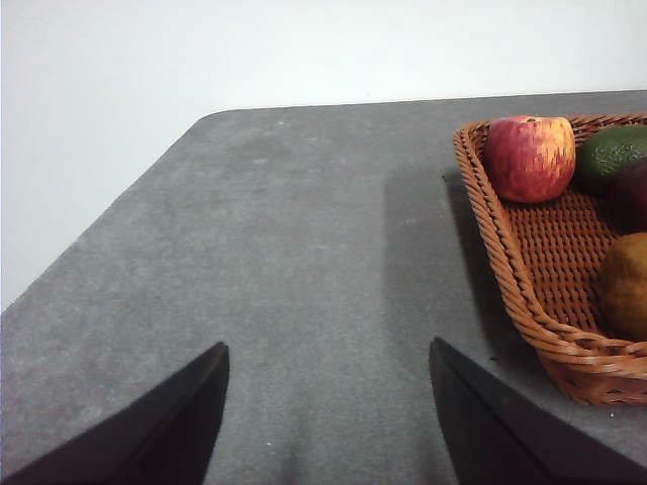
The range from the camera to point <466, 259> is 0.350 m.
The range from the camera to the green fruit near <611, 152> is 0.364 m.
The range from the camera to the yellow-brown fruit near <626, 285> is 0.247 m.
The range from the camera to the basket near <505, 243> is 0.260 m.
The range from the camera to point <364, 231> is 0.394 m.
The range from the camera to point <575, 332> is 0.197 m.
